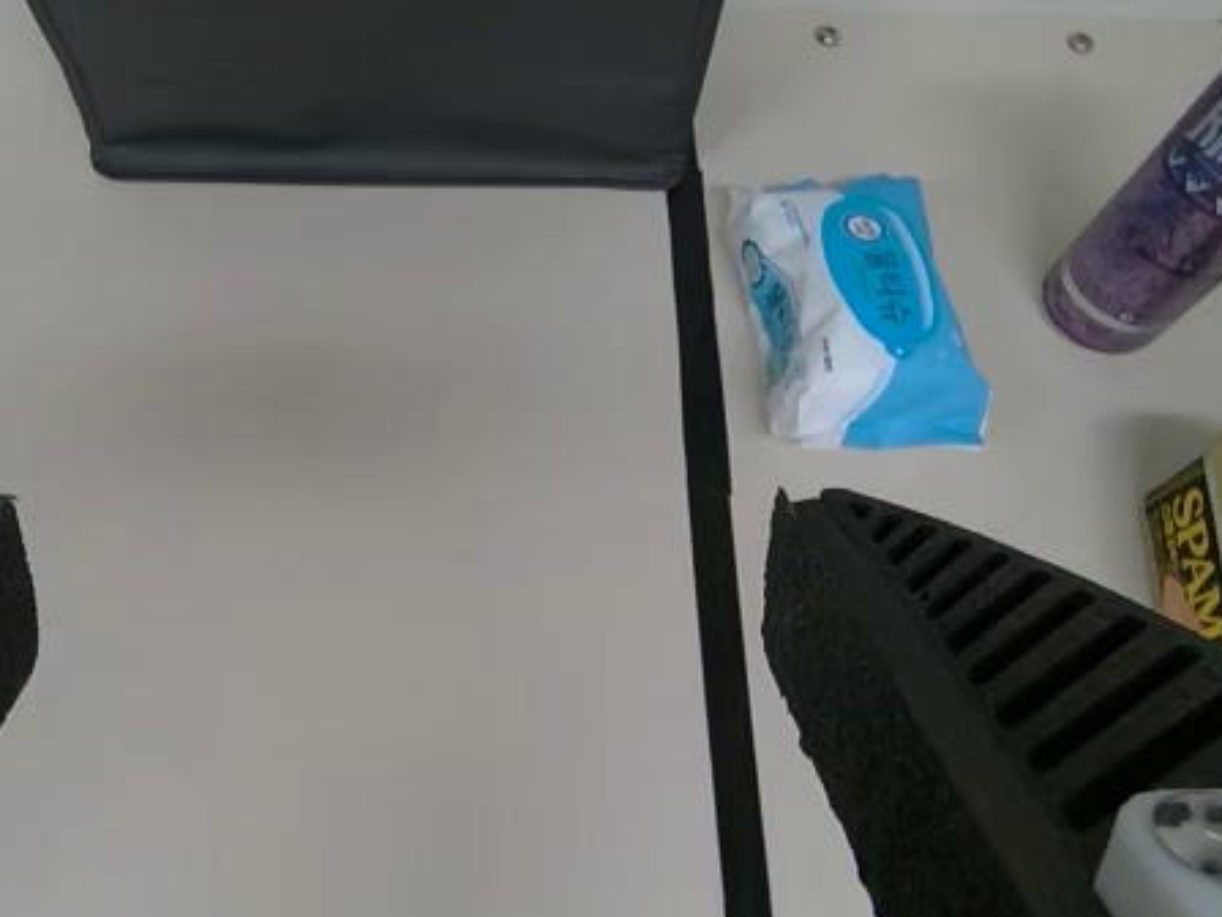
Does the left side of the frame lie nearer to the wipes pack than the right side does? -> no
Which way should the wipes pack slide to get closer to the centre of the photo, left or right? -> left
